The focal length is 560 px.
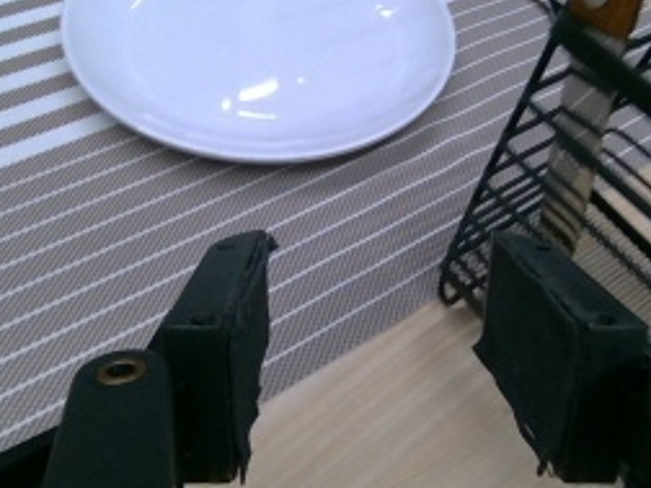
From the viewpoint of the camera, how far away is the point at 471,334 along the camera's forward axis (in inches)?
8.92

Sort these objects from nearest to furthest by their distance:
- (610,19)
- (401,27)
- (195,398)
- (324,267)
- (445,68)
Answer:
(195,398)
(610,19)
(324,267)
(445,68)
(401,27)

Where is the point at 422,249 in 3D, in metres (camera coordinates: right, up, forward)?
(0.043, -0.002, 0.246)

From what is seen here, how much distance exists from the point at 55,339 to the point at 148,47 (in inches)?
6.26

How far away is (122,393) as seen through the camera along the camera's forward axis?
0.065 m

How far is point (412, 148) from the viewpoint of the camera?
0.277m

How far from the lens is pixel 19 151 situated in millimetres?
255

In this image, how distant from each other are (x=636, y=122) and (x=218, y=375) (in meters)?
0.304

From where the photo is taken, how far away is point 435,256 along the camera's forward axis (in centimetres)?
24.4

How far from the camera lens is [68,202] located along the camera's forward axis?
9.53 inches

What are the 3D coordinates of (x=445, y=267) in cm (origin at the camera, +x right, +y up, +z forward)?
(4.7, -0.9, 21.9)

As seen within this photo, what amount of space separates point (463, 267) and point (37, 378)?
16.5 centimetres

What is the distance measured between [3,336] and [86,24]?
0.535 ft

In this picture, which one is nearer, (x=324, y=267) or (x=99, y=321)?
(x=99, y=321)

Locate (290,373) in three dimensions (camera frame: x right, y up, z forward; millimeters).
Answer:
(-13, -49, 211)

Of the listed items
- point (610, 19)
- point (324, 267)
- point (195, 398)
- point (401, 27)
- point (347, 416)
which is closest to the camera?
point (195, 398)

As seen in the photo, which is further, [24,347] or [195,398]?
[24,347]

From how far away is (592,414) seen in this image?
0.074m

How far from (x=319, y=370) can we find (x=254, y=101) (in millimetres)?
138

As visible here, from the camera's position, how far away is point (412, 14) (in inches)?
12.39

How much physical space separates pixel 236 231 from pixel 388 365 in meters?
0.086

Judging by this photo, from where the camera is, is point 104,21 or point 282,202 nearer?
point 282,202

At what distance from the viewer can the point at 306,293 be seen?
230 millimetres
